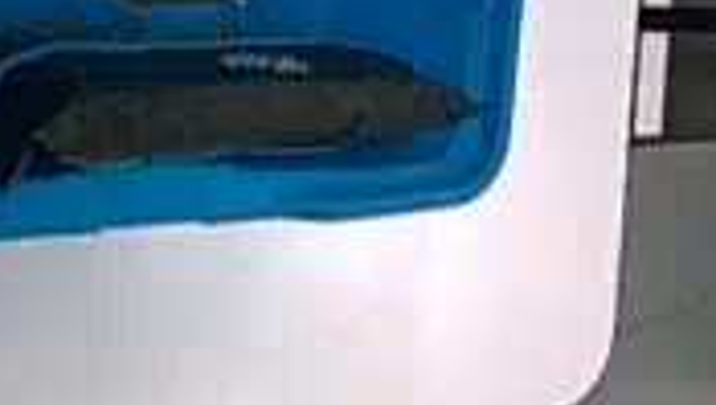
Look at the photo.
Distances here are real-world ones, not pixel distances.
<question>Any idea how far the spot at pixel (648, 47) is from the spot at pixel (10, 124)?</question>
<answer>About 67.8 inches apart.</answer>
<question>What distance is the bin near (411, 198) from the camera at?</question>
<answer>I'd say 10.7 inches.</answer>
